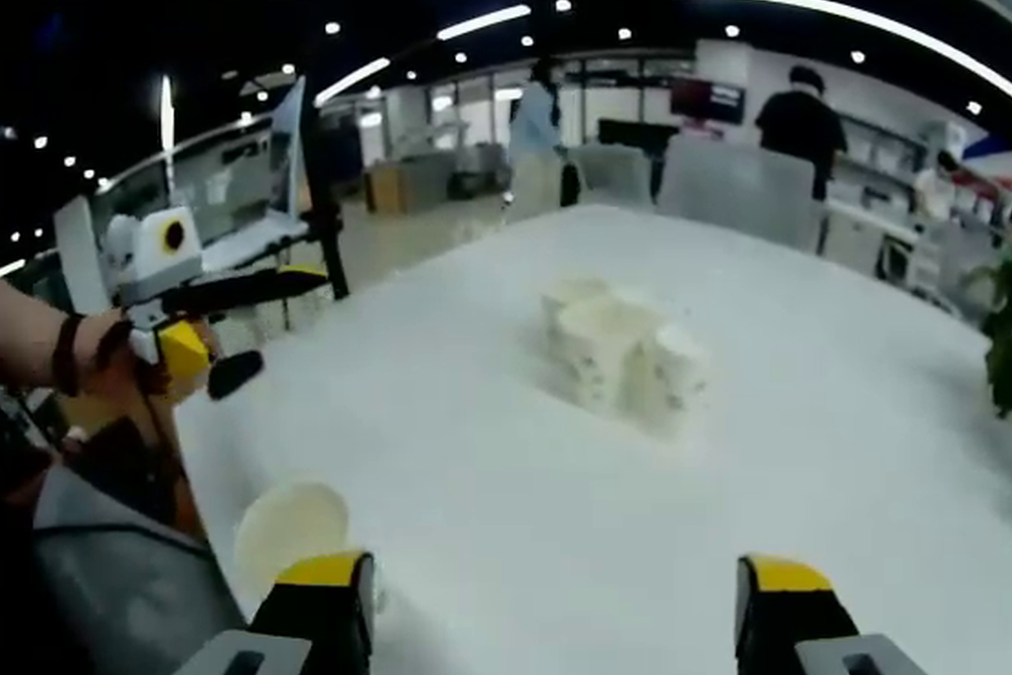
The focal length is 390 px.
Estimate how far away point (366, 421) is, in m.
0.352
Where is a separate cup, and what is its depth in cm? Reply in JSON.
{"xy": [606, 328], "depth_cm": 32.3}
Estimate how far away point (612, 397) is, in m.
0.347
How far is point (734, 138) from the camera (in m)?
2.287
